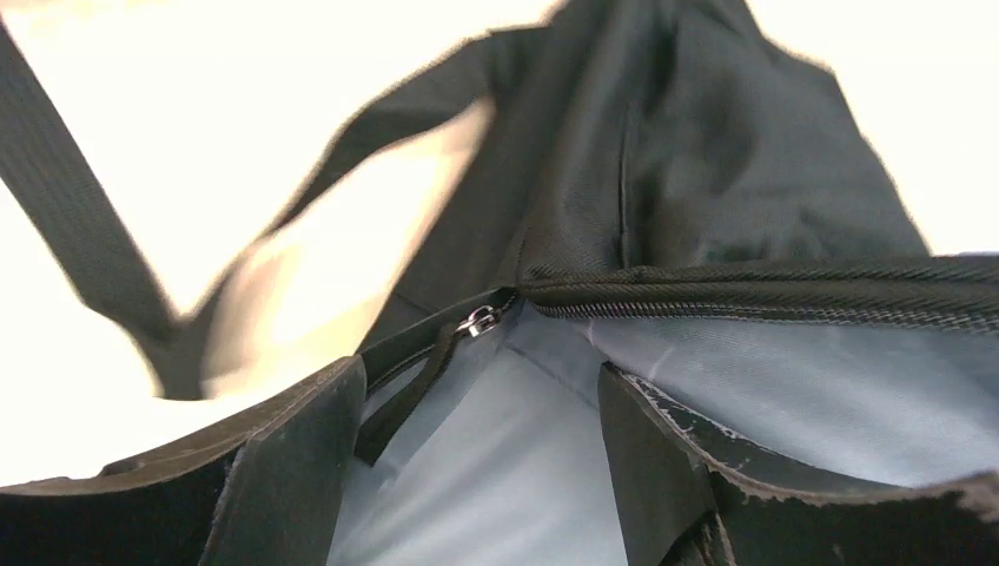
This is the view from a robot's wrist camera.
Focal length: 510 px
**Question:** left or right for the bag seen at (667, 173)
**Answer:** Right

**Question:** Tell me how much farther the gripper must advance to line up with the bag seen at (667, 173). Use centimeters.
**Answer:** 10 centimeters

